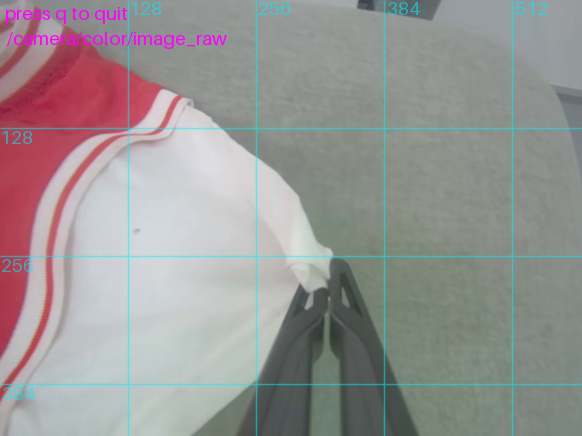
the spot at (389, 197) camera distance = 0.19 m
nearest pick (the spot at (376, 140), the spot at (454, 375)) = the spot at (454, 375)
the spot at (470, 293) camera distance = 0.18 m
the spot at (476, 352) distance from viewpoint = 0.16 m
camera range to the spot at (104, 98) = 0.19 m
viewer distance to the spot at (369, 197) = 0.19 m
